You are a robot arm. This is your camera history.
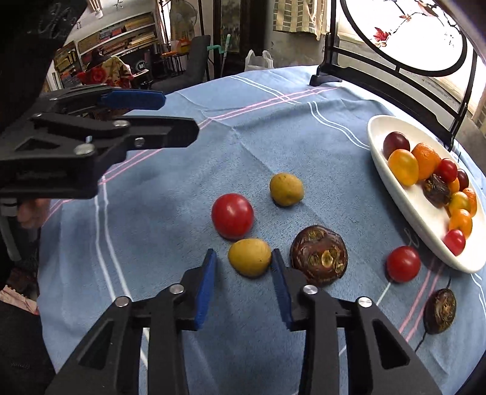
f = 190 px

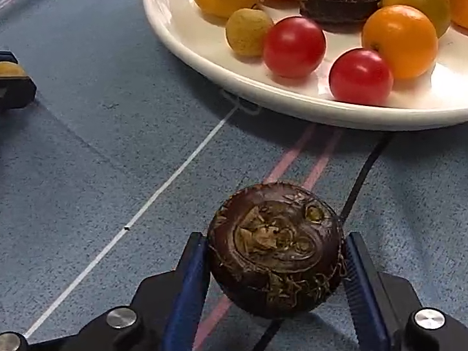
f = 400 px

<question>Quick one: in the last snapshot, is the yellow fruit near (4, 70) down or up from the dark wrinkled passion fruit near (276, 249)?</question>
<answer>Up</answer>
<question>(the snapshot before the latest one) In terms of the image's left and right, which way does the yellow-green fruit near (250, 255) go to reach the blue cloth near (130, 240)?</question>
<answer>Left</answer>
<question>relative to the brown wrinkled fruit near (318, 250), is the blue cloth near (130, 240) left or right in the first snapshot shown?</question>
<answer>Left</answer>
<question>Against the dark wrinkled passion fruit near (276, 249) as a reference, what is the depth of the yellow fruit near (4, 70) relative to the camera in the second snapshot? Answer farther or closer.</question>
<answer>Farther</answer>
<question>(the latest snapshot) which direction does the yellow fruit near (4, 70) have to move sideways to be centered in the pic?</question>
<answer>Right</answer>
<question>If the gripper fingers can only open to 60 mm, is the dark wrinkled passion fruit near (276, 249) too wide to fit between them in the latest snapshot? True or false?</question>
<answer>False</answer>
